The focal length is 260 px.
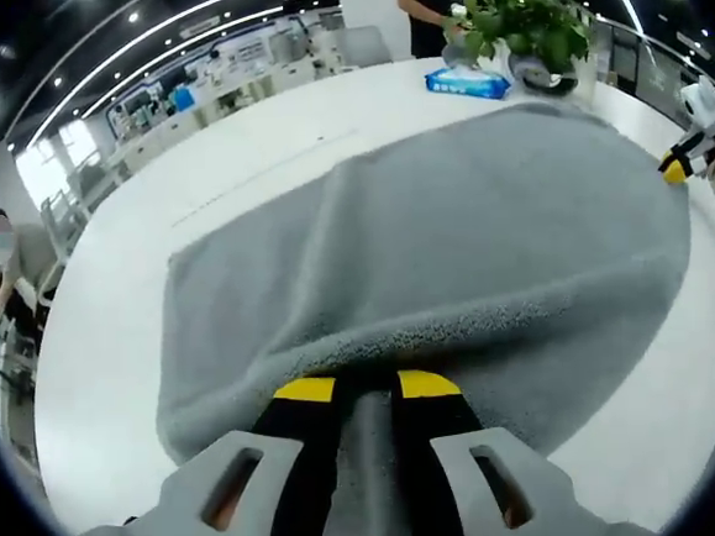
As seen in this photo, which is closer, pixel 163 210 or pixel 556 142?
pixel 556 142

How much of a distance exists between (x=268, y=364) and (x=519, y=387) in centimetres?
12.8

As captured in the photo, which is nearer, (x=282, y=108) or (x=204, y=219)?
(x=204, y=219)

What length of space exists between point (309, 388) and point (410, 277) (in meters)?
0.089

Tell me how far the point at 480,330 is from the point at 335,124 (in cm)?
37.3

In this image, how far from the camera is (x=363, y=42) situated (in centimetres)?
165.2

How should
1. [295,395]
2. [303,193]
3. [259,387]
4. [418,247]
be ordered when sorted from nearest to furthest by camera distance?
[295,395], [259,387], [418,247], [303,193]

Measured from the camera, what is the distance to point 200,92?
76.35 inches

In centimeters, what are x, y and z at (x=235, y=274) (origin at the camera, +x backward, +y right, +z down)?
(-18.9, -9.5, 0.6)

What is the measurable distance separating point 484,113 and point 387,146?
207mm

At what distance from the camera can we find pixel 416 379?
9.9 centimetres

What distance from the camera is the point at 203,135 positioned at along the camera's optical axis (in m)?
0.603

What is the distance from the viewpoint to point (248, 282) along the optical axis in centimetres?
18.0

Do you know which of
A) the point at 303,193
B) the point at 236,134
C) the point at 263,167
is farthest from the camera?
the point at 236,134

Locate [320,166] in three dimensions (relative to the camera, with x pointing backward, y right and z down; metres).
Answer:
(-0.280, -0.042, -0.115)

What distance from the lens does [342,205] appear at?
0.671 feet

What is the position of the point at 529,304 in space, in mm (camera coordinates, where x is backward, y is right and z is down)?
(-118, 92, 20)

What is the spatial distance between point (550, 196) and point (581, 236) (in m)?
0.048

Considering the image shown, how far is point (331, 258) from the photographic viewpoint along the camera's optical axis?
170mm

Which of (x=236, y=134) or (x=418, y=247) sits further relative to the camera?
(x=236, y=134)

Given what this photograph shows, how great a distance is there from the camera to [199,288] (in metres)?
0.188

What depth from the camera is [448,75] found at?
41.1 centimetres

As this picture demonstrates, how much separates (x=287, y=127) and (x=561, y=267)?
1.510 ft
